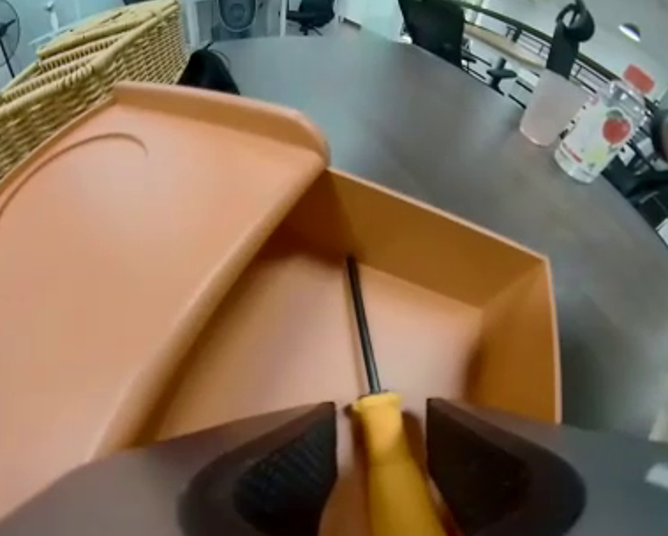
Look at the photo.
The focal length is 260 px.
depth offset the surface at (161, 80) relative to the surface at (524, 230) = 3 cm
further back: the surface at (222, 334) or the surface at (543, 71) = the surface at (543, 71)
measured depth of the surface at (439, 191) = 21 cm
